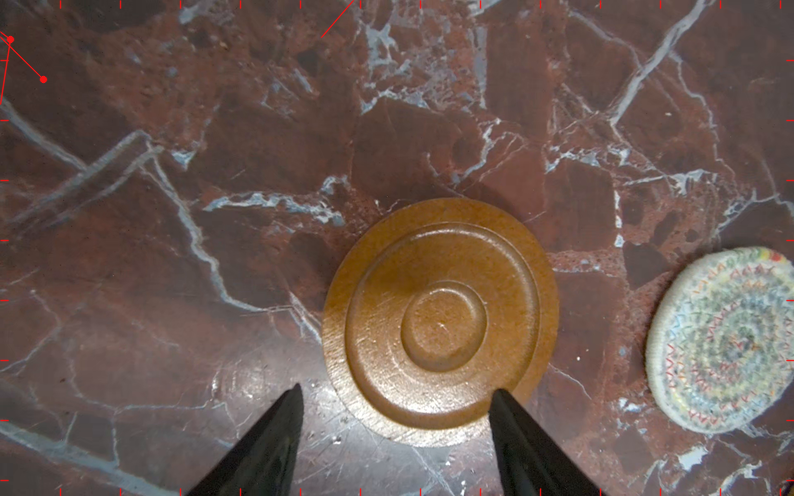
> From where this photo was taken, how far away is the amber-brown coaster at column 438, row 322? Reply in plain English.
Looking through the camera, the amber-brown coaster at column 438, row 322 is about 128 mm away.
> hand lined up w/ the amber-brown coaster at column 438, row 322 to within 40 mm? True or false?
True
